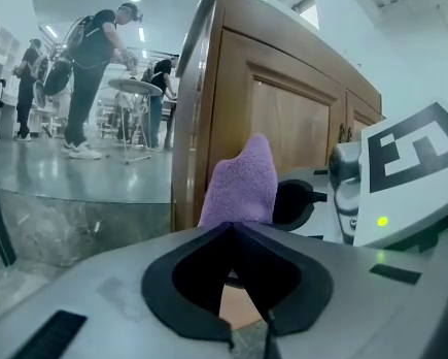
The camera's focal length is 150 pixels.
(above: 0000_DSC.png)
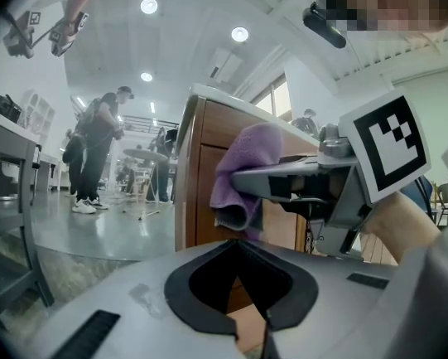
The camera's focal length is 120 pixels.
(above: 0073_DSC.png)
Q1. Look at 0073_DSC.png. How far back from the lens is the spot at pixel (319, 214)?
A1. The distance between the lens and the spot at pixel (319, 214) is 11.3 cm.

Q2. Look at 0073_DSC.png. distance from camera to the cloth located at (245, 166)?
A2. The distance from the camera to the cloth located at (245, 166) is 13.8 cm.

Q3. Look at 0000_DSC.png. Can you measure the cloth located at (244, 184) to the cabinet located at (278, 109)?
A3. Straight-line distance, the cloth located at (244, 184) to the cabinet located at (278, 109): 12.6 cm.

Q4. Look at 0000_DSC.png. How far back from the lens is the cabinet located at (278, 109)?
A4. In camera coordinates, the cabinet located at (278, 109) has a depth of 18.9 cm.

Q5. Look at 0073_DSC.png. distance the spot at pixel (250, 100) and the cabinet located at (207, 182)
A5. The Euclidean distance from the spot at pixel (250, 100) to the cabinet located at (207, 182) measures 615.9 cm.

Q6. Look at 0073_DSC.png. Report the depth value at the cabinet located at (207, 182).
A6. As far as I can tell, the cabinet located at (207, 182) is 16.6 cm from the camera.

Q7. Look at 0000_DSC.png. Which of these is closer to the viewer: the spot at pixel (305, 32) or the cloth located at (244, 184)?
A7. In the depth comparison of the spot at pixel (305, 32) and the cloth located at (244, 184), the closer one is the cloth located at (244, 184).

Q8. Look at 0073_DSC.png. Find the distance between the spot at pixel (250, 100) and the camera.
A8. The spot at pixel (250, 100) is at a depth of 500.3 cm.

